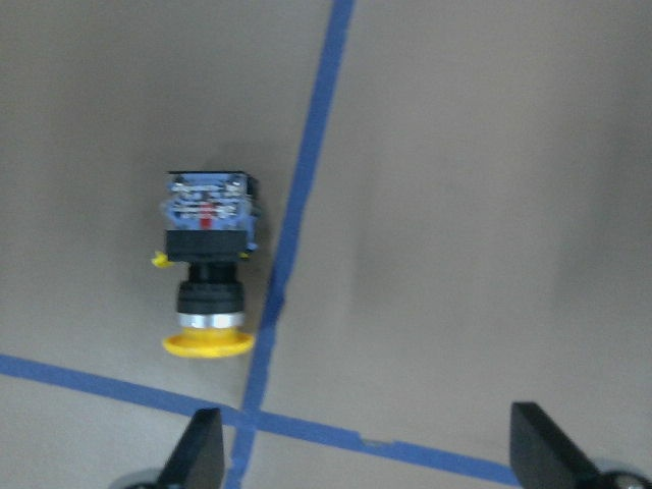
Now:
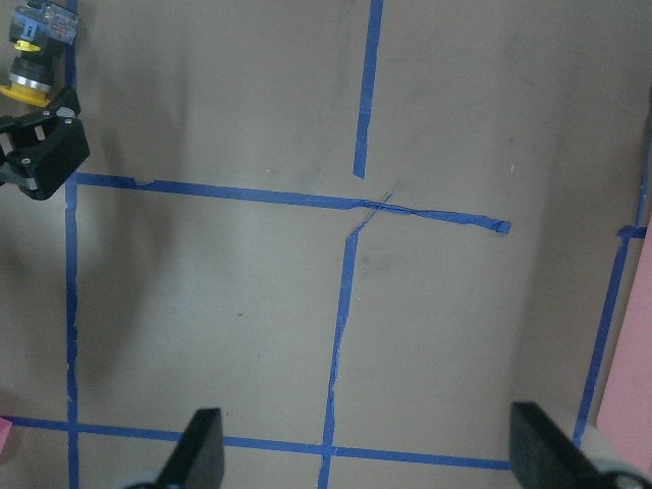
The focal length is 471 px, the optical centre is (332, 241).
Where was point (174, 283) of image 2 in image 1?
out of view
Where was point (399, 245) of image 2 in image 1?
out of view
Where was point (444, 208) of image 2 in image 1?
out of view
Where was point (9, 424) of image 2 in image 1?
out of view
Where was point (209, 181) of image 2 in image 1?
[492, 452]
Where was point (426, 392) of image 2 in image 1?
out of view
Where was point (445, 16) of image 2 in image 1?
out of view
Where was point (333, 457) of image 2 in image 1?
out of view
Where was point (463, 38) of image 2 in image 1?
out of view
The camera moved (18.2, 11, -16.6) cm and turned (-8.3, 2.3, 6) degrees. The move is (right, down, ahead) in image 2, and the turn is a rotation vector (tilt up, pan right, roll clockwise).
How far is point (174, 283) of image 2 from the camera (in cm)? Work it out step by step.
Same point in image 1: out of view, so can't triangulate
Estimated depth ~ 42.4 cm
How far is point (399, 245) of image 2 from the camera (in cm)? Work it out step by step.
Same point in image 1: out of view, so can't triangulate
Estimated depth ~ 41.6 cm
